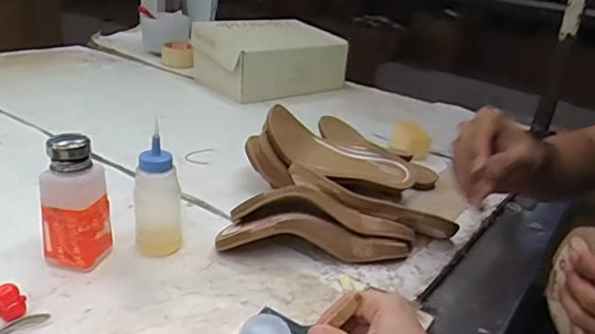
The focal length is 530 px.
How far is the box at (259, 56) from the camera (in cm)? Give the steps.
Edges: (193, 62), (347, 58)
True span: about 35.3 cm
Apparent span = sqrt((347 - 193)^2 + (62 - 58)^2) = 154 px
Distance from the camera = focal length * true span / apparent span = 530 * 35.3 / 154 = 121.5 cm
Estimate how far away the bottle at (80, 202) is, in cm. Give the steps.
Edges: (70, 132), (79, 271)
True span: about 14.3 cm
Apparent span = sqrt((79 - 70)^2 + (271 - 132)^2) = 139 px
Distance from the camera = focal length * true span / apparent span = 530 * 14.3 / 139 = 54.5 cm
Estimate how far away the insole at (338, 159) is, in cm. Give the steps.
Edges: (267, 117), (411, 187)
True span: about 22.3 cm
Apparent span = sqrt((411 - 267)^2 + (187 - 117)^2) = 160 px
Distance from the camera = focal length * true span / apparent span = 530 * 22.3 / 160 = 73.9 cm
